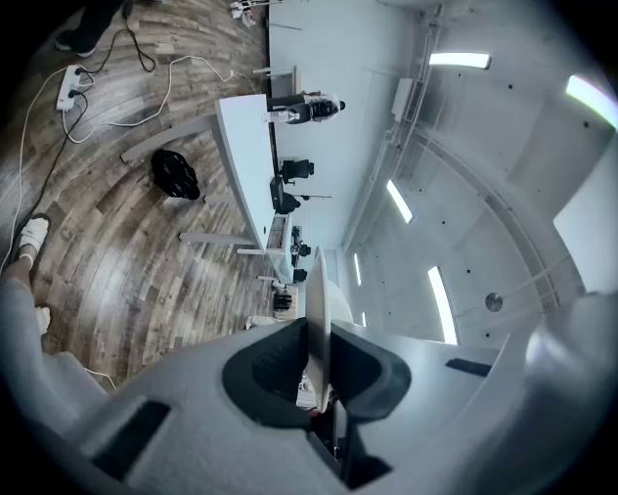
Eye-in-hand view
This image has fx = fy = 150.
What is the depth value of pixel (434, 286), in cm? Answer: It's roughly 155.4 cm from the lens.
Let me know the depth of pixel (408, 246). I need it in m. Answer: Looks like 3.319 m.
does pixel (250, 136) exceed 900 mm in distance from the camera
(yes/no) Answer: No.
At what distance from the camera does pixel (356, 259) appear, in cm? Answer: Estimated at 494.0 cm.
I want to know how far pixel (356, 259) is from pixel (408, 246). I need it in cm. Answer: 189.9 cm or so.
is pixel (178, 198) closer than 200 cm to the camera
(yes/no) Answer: Yes.
